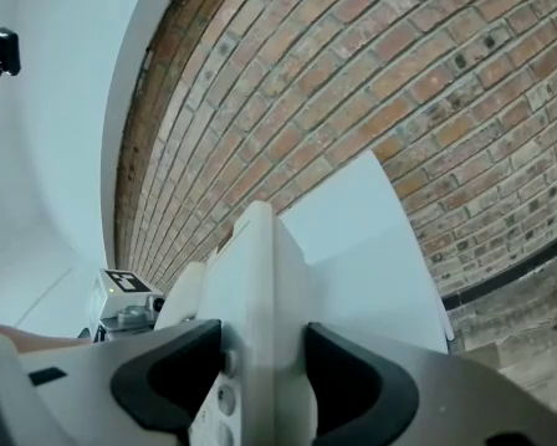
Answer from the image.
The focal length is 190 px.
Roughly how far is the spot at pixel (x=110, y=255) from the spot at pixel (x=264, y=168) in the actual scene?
65.0 inches

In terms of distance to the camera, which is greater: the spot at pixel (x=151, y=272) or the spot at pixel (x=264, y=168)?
The spot at pixel (x=151, y=272)

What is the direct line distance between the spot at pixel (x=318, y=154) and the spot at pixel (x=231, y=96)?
11.4 inches

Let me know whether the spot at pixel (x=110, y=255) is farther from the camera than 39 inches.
Yep

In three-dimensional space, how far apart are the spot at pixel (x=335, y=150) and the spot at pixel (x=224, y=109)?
13.1 inches

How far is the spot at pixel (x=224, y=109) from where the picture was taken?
19.3 inches

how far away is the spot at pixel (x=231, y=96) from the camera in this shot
18.3 inches

